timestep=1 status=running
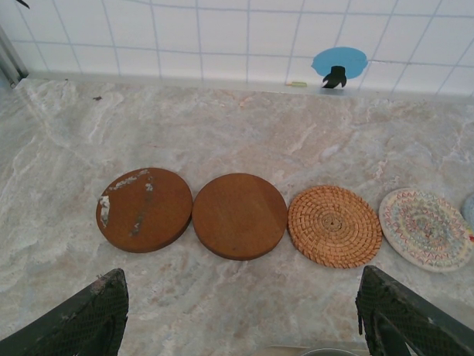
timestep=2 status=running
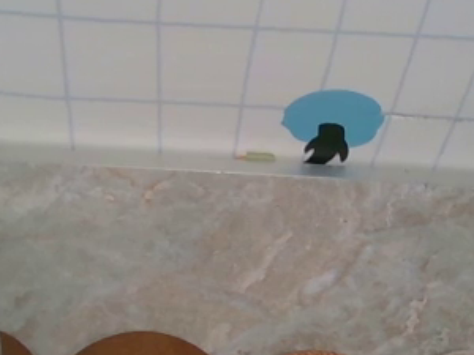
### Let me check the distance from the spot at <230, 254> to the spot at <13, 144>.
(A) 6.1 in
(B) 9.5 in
(B)

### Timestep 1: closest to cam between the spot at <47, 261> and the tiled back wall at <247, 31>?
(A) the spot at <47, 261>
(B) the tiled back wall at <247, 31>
(A)

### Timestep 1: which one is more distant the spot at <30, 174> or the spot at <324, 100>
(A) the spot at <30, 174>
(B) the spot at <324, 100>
(B)

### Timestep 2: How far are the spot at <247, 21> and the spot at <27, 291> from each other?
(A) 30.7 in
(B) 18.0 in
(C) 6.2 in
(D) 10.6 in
(D)

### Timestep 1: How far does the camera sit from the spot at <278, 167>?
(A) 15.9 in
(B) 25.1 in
(A)

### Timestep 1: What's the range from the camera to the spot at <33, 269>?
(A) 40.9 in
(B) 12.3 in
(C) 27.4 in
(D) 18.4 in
(B)

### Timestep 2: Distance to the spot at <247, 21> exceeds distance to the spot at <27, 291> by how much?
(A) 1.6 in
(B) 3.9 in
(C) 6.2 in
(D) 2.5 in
(B)

